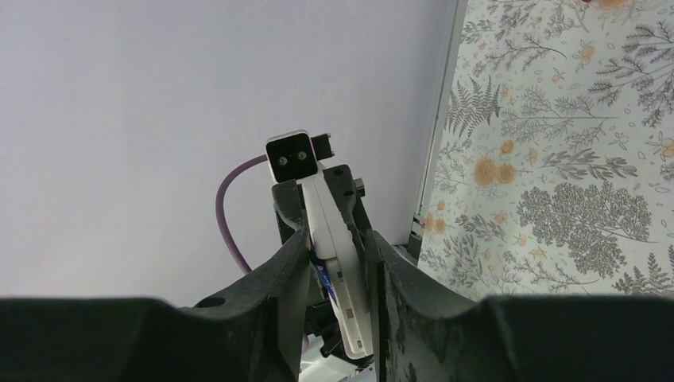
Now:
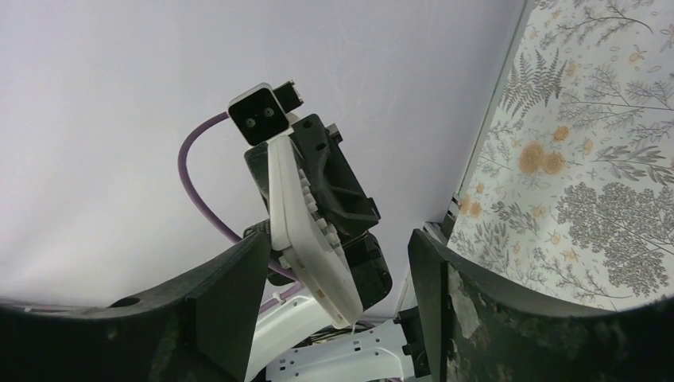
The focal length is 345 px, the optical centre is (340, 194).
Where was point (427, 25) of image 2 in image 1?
[369, 63]
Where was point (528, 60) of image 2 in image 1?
[464, 87]
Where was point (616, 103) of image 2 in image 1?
[549, 116]
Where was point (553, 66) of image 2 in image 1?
[489, 90]
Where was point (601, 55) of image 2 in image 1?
[528, 78]
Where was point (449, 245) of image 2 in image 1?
[419, 264]
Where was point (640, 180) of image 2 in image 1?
[583, 178]
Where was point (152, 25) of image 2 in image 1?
[92, 81]
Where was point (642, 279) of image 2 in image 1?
[605, 263]
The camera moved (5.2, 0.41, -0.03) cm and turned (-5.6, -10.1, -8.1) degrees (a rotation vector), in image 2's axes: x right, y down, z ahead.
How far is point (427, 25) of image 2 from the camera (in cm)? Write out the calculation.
Match in image 1: (369, 63)
Lens distortion: small
Without the rotation = (369, 63) rotated by (5.6, 10.1, 8.1) degrees = (457, 28)
Disparity in x = 457 - 427 = 30 px
Pixels from centre = 457 - 340 = 117 px
Depth = (focal length * move right - pixels from centre * move ahead) / disparity = (345 * 5.2 - 117 * (-0.03)) / 30 = (1794 - (-3.51)) / 30 = 1797.51 / 30 = 59.9 cm
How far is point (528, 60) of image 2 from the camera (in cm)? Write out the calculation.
Match in image 1: (464, 87)
Lens distortion: small
Without the rotation = (464, 87) rotated by (5.6, 10.1, 8.1) degrees = (563, 63)
Disparity in x = 563 - 528 = 35 px
Pixels from centre = 563 - 340 = 223 px
Depth = (focal length * move right - pixels from centre * move ahead) / disparity = (345 * 5.2 - 223 * (-0.03)) / 35 = (1794 - (-6.69)) / 35 = 1800.69 / 35 = 51.4 cm
